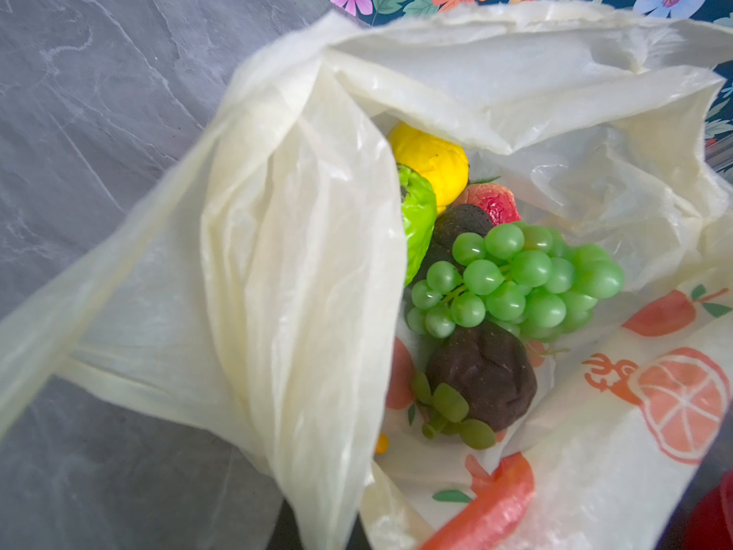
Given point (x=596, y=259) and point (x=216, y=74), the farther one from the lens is point (x=216, y=74).
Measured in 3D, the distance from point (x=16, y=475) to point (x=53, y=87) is 18.7 cm.
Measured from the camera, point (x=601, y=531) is 9.9 cm away.
